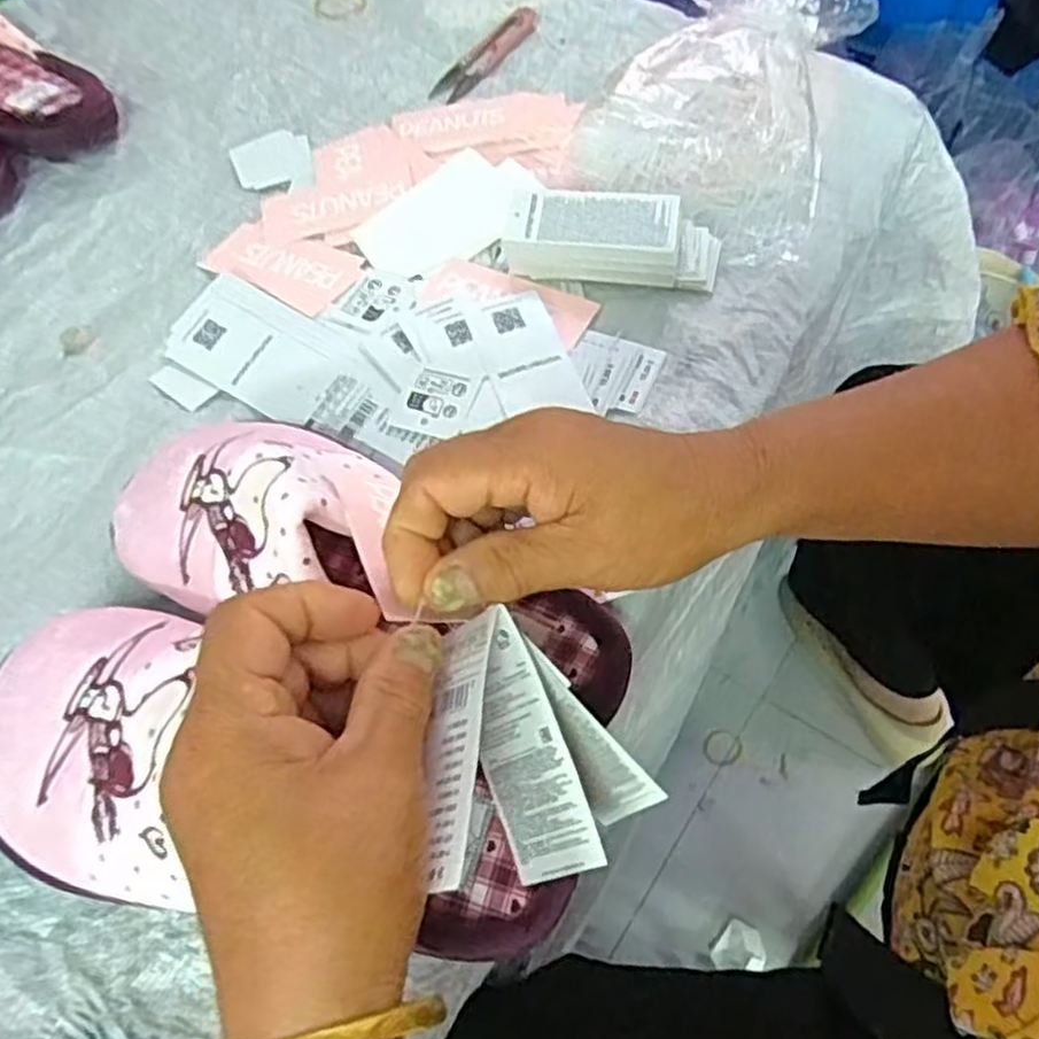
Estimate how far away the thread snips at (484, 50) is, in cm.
59.0
